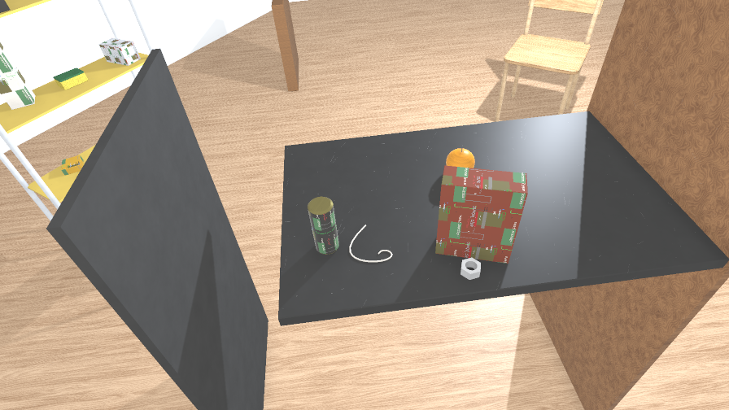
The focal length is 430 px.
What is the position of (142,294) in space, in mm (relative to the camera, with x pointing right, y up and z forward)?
(-423, -172, 814)

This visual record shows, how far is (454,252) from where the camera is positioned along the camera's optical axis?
920 millimetres

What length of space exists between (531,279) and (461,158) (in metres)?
0.351

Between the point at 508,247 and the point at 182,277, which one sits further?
the point at 182,277

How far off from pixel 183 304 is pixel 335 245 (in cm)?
39.2

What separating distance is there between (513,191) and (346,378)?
1.213 meters

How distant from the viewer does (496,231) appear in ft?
2.784

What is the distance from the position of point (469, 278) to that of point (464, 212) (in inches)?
5.73

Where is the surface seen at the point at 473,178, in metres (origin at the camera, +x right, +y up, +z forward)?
(0.206, 0.050, 0.804)

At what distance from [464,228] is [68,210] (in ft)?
2.239

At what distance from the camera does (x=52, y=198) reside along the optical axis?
5.156 feet

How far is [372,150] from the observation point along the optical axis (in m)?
1.226

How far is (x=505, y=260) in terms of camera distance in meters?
0.901

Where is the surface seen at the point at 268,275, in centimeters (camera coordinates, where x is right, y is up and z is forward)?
(-46.8, -34.4, 208.6)

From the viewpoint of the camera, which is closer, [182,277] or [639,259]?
[639,259]

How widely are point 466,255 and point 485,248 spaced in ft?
0.149

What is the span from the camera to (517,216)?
81.0 centimetres

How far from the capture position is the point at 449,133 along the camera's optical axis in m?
1.265

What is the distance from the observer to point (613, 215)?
990 mm

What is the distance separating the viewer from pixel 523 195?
0.772 meters
